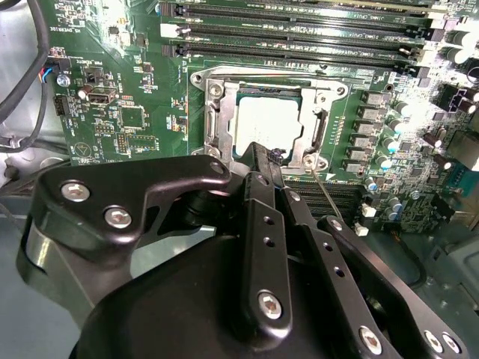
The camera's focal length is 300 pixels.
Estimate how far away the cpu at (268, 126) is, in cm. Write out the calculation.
Physical size ≈ 4.3 cm
Edge pixels: (237, 125), (301, 129)
Apparent size = sqrt((301 - 237)^2 + (129 - 125)^2) = 64 px
Distance from the camera = focal length * physical size / apparent size = 300 * 4.3 / 64 = 20.2 cm
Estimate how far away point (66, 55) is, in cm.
18.4
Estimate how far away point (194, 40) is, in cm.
17.6
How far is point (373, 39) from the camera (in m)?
0.176
